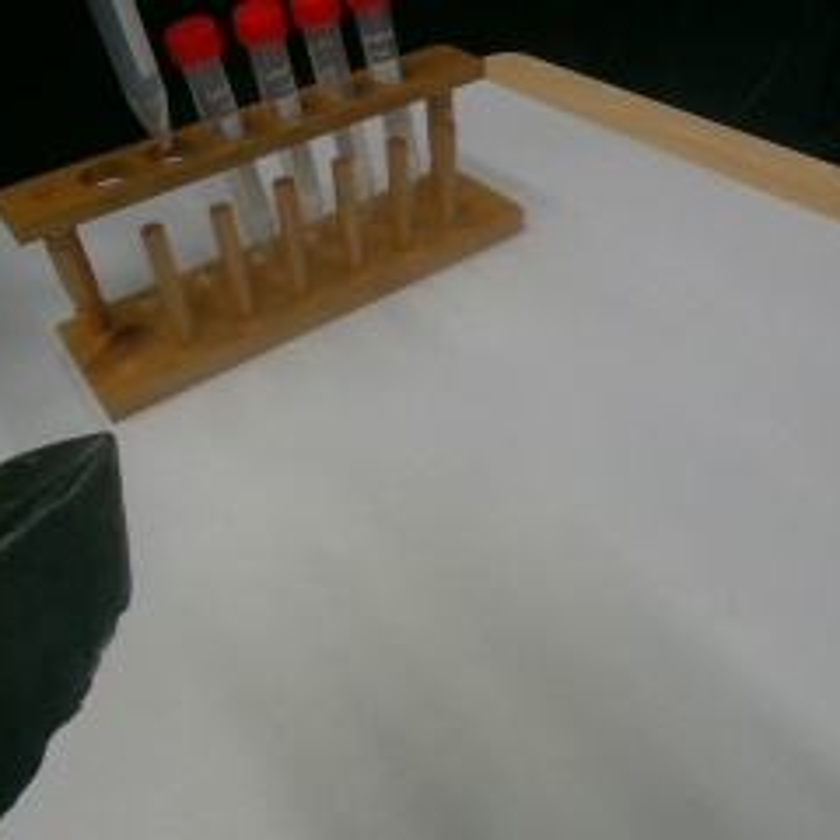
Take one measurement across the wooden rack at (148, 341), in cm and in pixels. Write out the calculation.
Physical size ≈ 20.7 cm
Opposite edges: (72, 299), (454, 123)
Apparent size = √((454 − 72)² + (299 − 123)²) = 421 px
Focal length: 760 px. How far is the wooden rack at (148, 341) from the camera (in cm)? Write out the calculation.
Distance = focal length × physical size / apparent size = 760 × 20.7 / 421 = 37.4 cm
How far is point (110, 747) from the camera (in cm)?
23.1
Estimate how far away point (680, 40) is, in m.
1.413
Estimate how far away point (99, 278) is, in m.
0.418
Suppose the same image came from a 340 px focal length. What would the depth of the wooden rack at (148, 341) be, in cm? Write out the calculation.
Distance = focal length × physical size / apparent size = 340 × 20.7 / 421 = 16.7 cm
